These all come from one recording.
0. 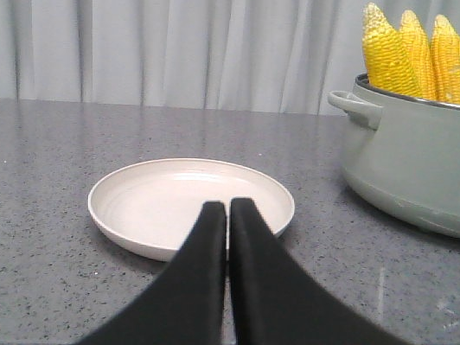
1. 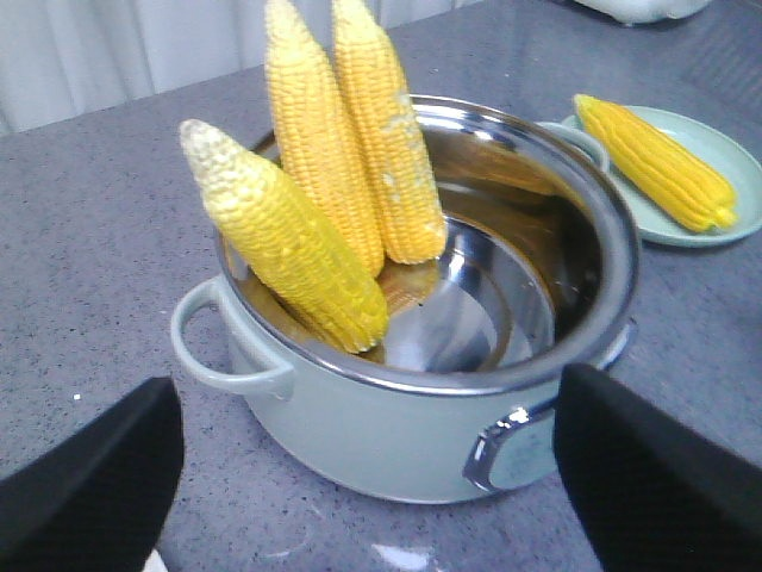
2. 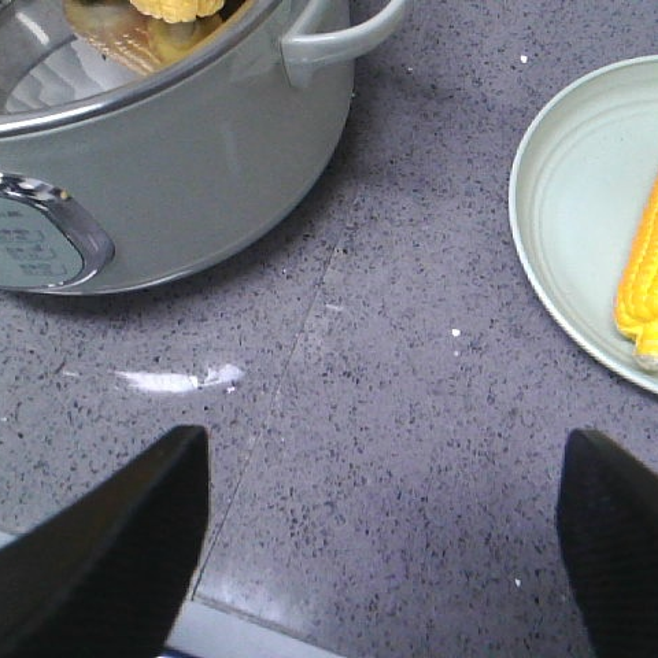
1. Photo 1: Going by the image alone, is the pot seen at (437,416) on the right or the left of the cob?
right
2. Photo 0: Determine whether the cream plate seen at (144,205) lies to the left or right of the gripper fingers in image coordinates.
left
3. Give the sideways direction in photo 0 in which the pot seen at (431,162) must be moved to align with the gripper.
left
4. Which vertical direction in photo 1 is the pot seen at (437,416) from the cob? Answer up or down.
down
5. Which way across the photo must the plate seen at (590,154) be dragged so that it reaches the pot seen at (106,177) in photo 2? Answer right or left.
left
